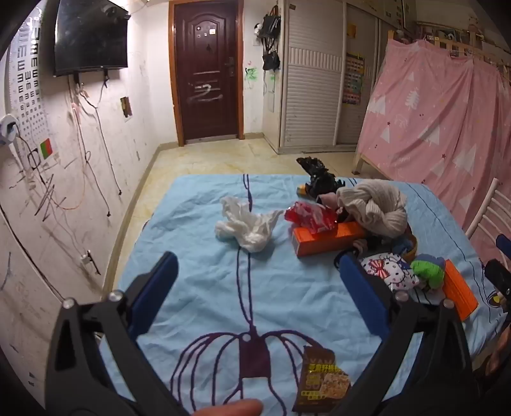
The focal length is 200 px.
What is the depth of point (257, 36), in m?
1.775
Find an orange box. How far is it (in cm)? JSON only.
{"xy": [328, 238], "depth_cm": 20.9}
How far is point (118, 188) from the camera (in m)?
1.156
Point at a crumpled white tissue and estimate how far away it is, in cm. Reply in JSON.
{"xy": [247, 225], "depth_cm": 22.8}
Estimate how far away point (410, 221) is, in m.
0.265
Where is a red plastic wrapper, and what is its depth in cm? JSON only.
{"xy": [309, 216], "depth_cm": 21.7}
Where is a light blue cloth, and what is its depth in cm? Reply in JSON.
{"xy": [208, 288], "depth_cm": 17.9}
